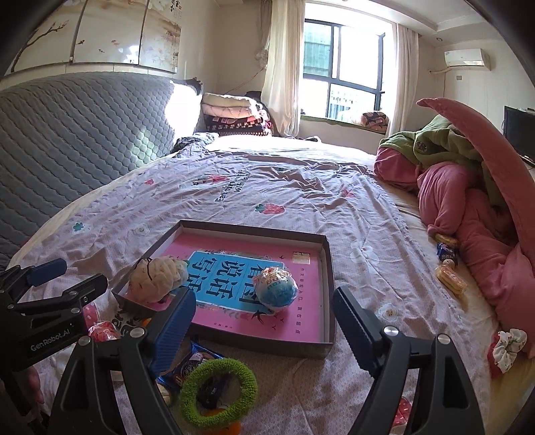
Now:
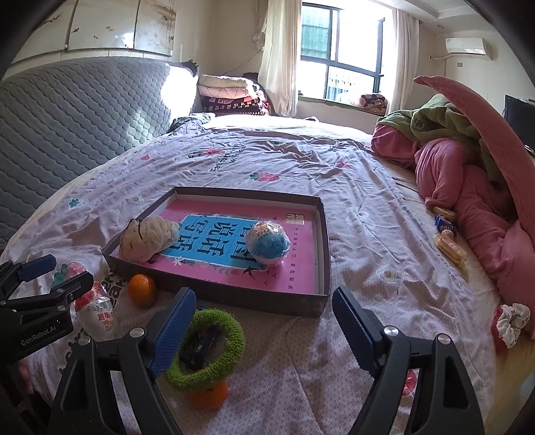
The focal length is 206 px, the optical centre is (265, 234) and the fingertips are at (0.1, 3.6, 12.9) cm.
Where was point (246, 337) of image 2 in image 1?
[257, 379]
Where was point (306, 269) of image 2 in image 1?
[312, 313]
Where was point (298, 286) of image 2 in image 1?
[305, 331]
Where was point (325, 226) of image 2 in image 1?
[331, 269]
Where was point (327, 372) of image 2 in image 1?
[330, 410]
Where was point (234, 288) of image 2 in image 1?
[244, 336]
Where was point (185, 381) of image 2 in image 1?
[205, 422]
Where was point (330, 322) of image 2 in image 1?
[334, 364]
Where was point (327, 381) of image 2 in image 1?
[330, 417]
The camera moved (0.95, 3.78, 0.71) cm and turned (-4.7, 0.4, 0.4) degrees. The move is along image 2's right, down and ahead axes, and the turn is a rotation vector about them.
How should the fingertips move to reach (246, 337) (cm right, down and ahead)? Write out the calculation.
Same point in image 1: (257, 379)
Lens distortion: too large to triangulate
Depth ~ 18.6 cm
Right of the camera ~ -1.9 cm
Down from the camera ~ 10.2 cm
Offset = (right, down, depth) - fingertips = (-1.9, 10.2, 18.6) - (0.1, 3.6, 12.9) = (-2.0, 6.6, 5.7) cm
Is that point where the fingertips would close? no
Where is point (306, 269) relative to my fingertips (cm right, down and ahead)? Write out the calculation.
Same point in image 1: (312, 313)
Lens distortion: too large to triangulate
Depth ~ 25.2 cm
Right of the camera = (x - centre x) * depth / focal length = (306 - 265) * 25.2 / 206 = 5.0 cm
Down from the camera = (y - centre y) * depth / focal length = (269 - 234) * 25.2 / 206 = 4.3 cm
Offset = (right, down, depth) - fingertips = (5.0, 4.3, 25.2) - (0.1, 3.6, 12.9) = (4.9, 0.7, 12.3) cm
Is that point where the fingertips would close? no
